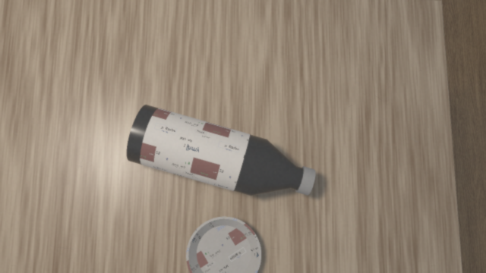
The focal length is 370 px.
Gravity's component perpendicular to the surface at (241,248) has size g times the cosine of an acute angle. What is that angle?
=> 0 degrees.
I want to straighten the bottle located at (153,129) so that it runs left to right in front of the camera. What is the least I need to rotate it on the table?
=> 16 degrees.
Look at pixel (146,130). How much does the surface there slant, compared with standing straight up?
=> 86 degrees.
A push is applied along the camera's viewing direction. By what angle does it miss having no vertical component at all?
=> 81 degrees.
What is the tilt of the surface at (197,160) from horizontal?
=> 24 degrees.
